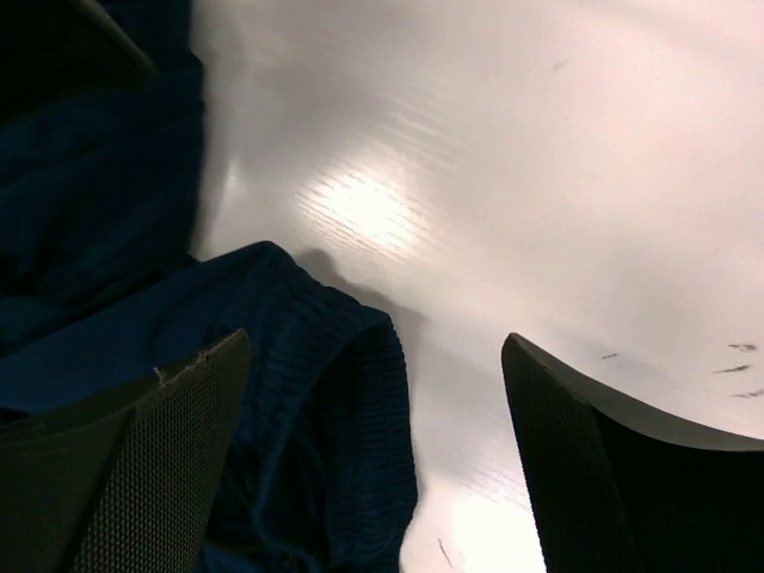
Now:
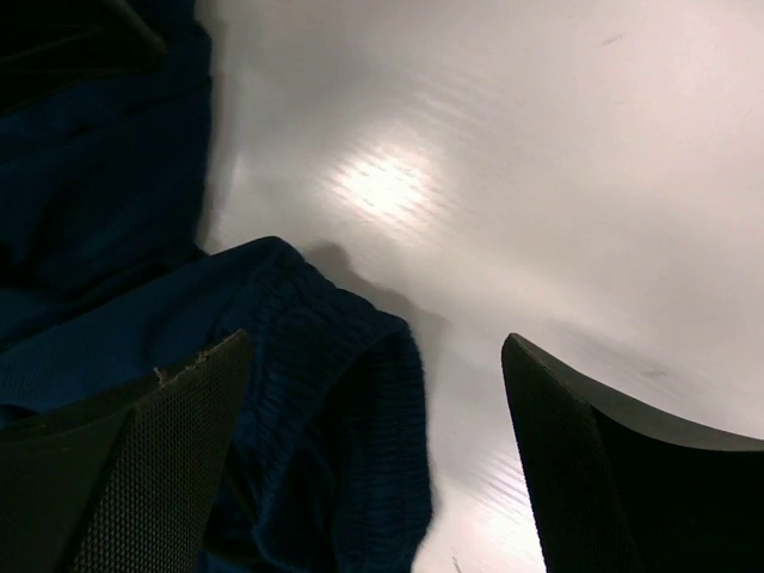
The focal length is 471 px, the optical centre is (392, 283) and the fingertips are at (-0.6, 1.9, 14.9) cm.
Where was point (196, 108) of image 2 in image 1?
[189, 129]
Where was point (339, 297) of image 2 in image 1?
[327, 294]
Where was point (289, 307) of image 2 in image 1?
[283, 303]
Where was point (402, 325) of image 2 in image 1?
[385, 318]
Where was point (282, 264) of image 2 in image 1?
[275, 265]
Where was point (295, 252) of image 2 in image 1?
[287, 255]
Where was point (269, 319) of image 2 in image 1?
[265, 314]
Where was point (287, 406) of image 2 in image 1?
[287, 390]
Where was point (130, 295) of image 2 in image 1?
[134, 298]
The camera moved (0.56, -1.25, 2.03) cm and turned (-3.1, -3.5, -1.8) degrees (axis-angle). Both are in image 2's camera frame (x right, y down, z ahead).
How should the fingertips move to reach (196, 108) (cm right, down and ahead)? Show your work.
In image 1: (189, 129)
Lens distortion: small
With the camera's turn undone = (189, 129) rotated by (3.1, 3.5, 1.8) degrees = (224, 98)
Parallax in x = 224 - 196 = 28 px
Pixels from centre = 224 - 392 = -168 px
Depth = (focal length × move right - pixels from centre × move ahead) / parallax = (471 × 0.56 - (-168) × 2.03) / 28 = (263.76 - (-341.04)) / 28 = 604.8 / 28 = 21.6 cm
Right of the camera = (x - centre x) × depth / focal length = (196 - 392) × 21.6 / 471 = -9.0 cm
Down from the camera = (y - centre y) × depth / focal length = (108 - 283) × 21.6 / 471 = -8.0 cm
From the fingertips = (right, down, depth) - fingertips = (-9.0, -8.0, 21.6) - (-0.6, 1.9, 14.9) = (-8.4, -9.9, 6.7) cm
Between the fingers? no
